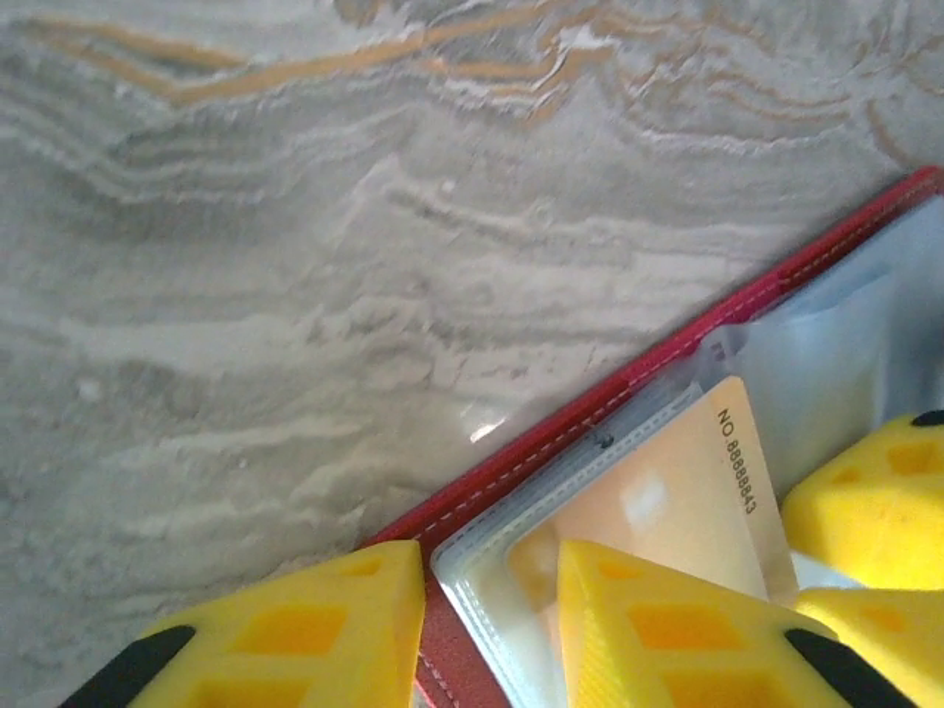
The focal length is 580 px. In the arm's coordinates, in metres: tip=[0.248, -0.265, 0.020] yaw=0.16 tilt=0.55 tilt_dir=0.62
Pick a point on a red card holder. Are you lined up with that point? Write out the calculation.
Red card holder: pixel (453, 677)
Where the gripper would land: (487, 572)
Error right in the image ≈ -0.005 m
Error up in the image ≈ -0.019 m
Image right, in the arm's axes = (cos(yaw), sin(yaw)) = (cos(0.16), sin(0.16)) = (0.987, 0.159)
Image up, in the arm's axes = (-sin(yaw), cos(yaw)) = (-0.159, 0.987)
Move = error right · image right + error up · image up = -0.005 · (0.987, 0.159) + (-0.019) · (-0.159, 0.987) = (-0.002, -0.020) m
Target = tip + move = (0.248, -0.265) + (-0.002, -0.020) = (0.246, -0.285) m
Distance to move = √((-0.002)² + (-0.020)²) = 0.02010 m
Lined up (within 0.02 m)? 0.02010 ≥ 0.02, so no
